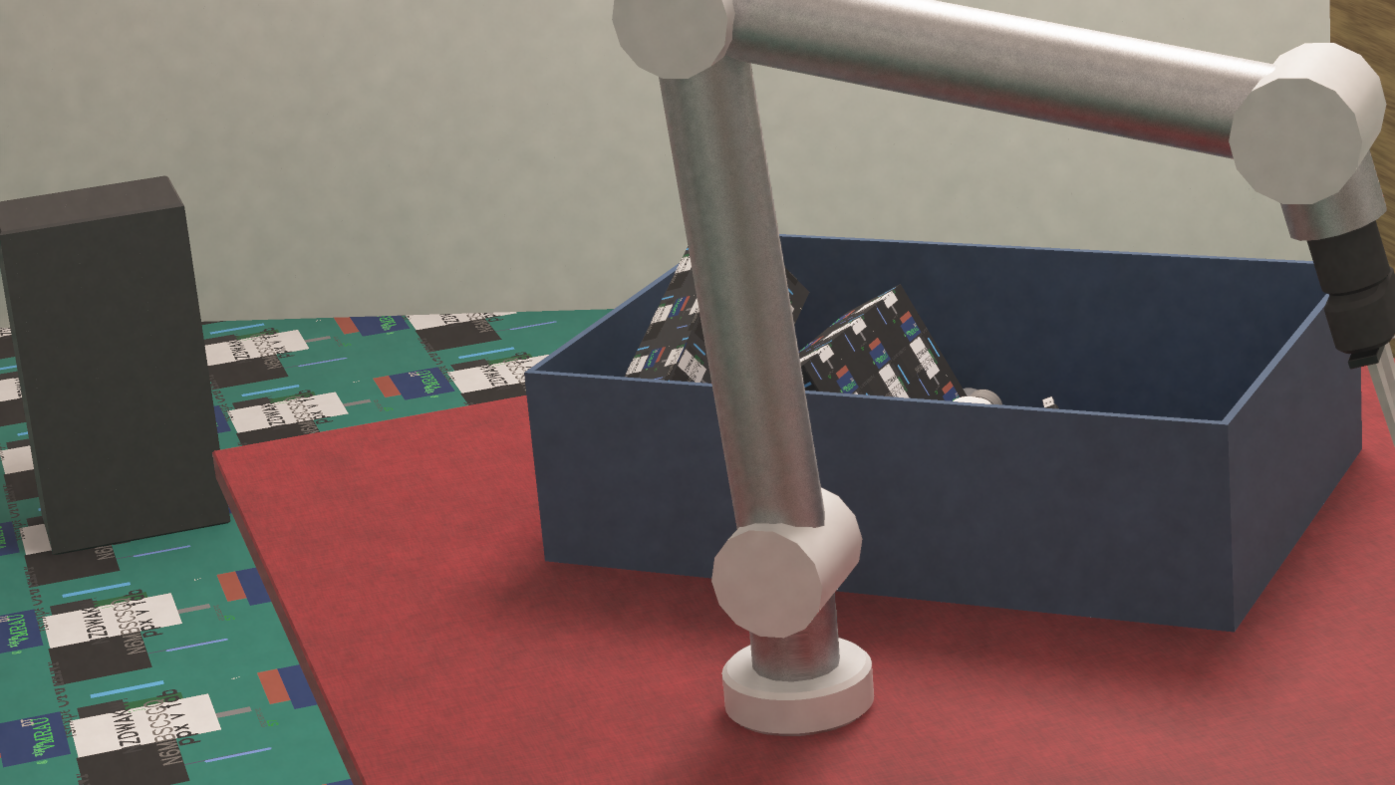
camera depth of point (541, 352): 5.49 m.
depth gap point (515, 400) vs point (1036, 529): 0.61 m.
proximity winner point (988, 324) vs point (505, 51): Point (988, 324).
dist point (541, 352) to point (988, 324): 2.68 m.
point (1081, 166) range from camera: 5.45 m.
